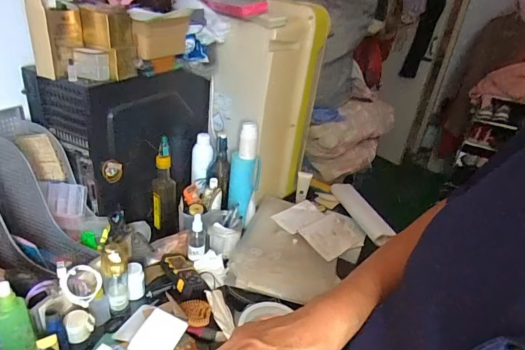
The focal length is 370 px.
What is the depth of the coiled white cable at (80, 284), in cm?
65.8
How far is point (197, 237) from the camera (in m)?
0.830
